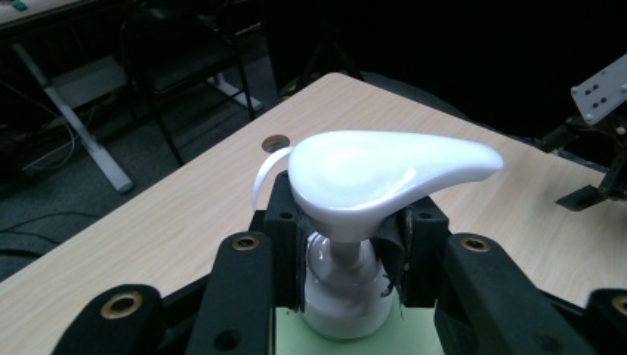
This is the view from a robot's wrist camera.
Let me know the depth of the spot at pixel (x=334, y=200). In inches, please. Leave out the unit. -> 3.1
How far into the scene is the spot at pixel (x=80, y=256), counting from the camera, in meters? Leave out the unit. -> 0.435
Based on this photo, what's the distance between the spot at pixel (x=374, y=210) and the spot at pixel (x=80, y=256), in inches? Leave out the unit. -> 19.6
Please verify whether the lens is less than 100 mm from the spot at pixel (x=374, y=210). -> yes
